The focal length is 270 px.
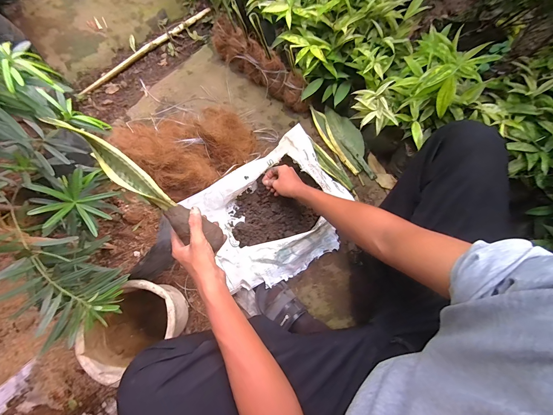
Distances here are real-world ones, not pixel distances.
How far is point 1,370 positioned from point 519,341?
1.15m

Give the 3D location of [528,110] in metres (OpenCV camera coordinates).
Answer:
(0.525, -0.201, 0.553)

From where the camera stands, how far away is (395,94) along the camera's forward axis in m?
0.67

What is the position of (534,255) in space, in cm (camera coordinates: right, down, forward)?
(24.5, 4.6, 25.2)

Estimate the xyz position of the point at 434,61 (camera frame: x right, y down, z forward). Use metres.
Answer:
(0.379, -0.350, 0.637)

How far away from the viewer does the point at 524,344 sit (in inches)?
8.13

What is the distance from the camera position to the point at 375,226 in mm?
442

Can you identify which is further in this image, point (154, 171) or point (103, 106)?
point (103, 106)

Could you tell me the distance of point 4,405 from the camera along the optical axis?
70.7 centimetres

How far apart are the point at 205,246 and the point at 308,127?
0.57 m

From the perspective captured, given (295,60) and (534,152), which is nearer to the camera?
(534,152)

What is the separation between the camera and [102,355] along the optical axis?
0.64m

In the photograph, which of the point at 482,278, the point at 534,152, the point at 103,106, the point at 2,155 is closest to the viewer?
the point at 482,278

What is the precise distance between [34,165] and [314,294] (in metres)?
0.66

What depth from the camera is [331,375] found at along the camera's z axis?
0.47m

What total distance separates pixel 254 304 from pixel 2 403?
0.71m

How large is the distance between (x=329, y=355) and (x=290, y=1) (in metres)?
0.85

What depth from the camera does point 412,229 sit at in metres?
0.40

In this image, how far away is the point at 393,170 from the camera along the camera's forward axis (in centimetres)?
78.7

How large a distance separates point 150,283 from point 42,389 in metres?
0.47

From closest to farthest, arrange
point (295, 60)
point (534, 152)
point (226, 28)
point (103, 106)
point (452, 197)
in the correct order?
point (452, 197) → point (534, 152) → point (295, 60) → point (226, 28) → point (103, 106)

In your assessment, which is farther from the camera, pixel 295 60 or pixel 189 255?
pixel 295 60

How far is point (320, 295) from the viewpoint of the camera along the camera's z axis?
0.74 metres
